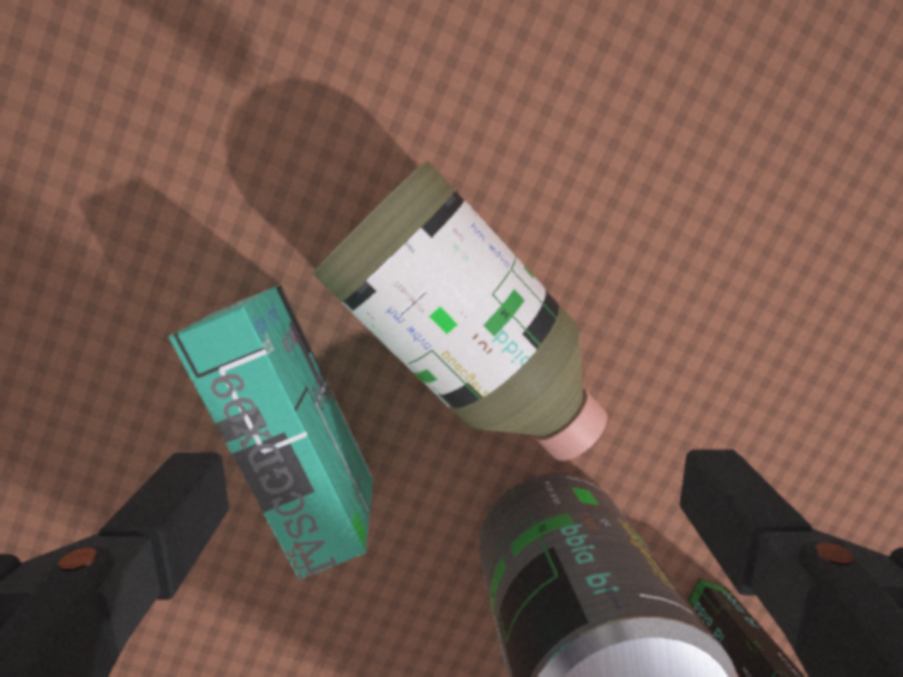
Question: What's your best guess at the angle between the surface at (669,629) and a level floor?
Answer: 45 degrees.

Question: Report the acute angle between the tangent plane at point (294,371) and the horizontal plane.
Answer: 90 degrees.

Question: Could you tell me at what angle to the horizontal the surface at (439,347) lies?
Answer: 26 degrees.

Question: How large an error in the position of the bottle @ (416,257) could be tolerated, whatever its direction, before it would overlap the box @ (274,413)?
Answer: 0.021 m.

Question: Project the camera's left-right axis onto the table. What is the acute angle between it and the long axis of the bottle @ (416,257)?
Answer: 46 degrees.

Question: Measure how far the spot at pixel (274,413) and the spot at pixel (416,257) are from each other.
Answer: 0.074 m.

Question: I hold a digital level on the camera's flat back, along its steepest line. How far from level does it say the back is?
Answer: 13 degrees.

